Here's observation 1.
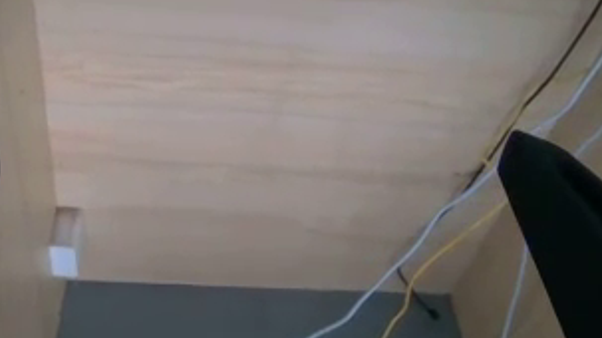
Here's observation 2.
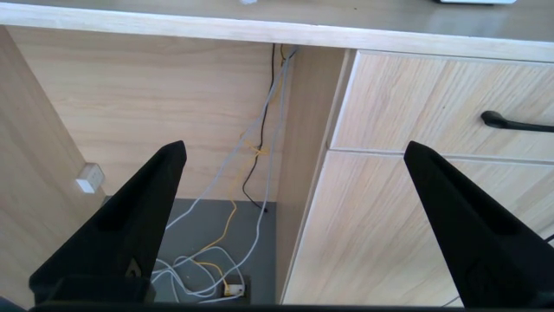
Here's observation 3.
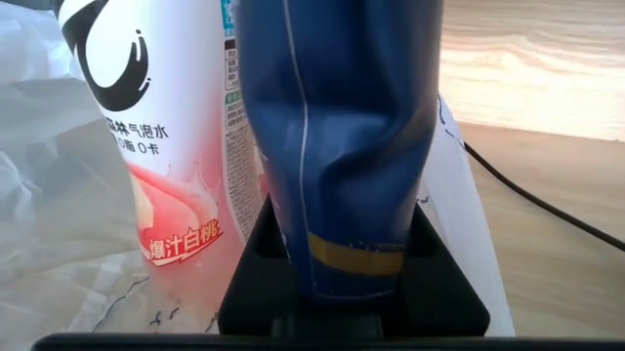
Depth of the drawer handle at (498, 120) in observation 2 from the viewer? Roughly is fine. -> roughly 322 millimetres
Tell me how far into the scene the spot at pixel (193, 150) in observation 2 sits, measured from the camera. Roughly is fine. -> roughly 1011 millimetres
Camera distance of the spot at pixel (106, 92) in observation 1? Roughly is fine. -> roughly 839 millimetres
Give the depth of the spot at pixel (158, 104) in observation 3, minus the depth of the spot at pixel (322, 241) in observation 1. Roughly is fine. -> -1024 millimetres
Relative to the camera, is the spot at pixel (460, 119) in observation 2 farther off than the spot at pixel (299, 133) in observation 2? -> no
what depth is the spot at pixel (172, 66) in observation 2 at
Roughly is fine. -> roughly 776 millimetres
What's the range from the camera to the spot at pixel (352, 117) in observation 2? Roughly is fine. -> roughly 333 millimetres
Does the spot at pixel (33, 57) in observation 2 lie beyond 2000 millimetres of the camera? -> no
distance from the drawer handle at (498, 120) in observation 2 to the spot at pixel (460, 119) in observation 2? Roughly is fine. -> roughly 37 millimetres
